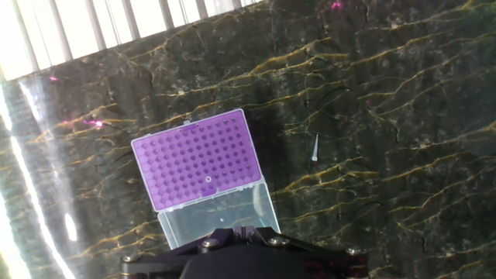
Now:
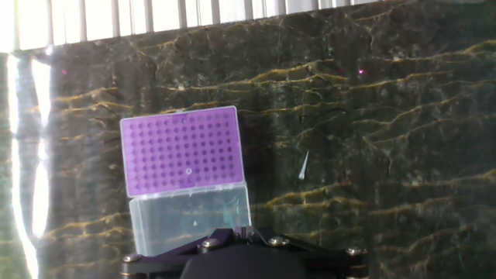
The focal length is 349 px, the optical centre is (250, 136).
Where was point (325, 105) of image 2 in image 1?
[328, 85]
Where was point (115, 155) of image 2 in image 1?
[130, 169]
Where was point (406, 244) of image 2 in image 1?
[419, 202]
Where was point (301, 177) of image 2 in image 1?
[314, 160]
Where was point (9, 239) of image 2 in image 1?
[49, 263]
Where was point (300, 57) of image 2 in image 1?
[296, 40]
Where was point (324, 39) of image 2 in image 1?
[318, 17]
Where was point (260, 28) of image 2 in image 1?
[251, 15]
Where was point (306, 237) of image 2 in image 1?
[326, 212]
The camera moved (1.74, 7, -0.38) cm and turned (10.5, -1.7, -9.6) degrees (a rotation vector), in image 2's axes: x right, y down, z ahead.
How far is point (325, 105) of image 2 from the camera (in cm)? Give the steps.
In image 1: (328, 85)
Lens distortion: small
With the camera's turn undone = (328, 85) rotated by (-10.5, 1.7, 9.6) degrees = (340, 163)
Disparity in y = 163 - 105 = 58 px
Pixels from centre = 163 - 136 = 27 px
Depth = (focal length * move down - pixels from centre * move ahead) / disparity = (349 * 7 - 27 * (-0.38)) / 58 = (2443 - (-10.26)) / 58 = 2453.26 / 58 = 42.3 cm
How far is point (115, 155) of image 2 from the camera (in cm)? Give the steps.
In image 1: (130, 169)
Lens distortion: small
With the camera's turn undone = (130, 169) rotated by (-10.5, 1.7, 9.6) degrees = (129, 214)
Disparity in y = 214 - 155 = 59 px
Pixels from centre = 214 - 136 = 78 px
Depth = (focal length * move down - pixels from centre * move ahead) / disparity = (349 * 7 - 78 * (-0.38)) / 59 = (2443 - (-29.64)) / 59 = 2472.64 / 59 = 41.9 cm
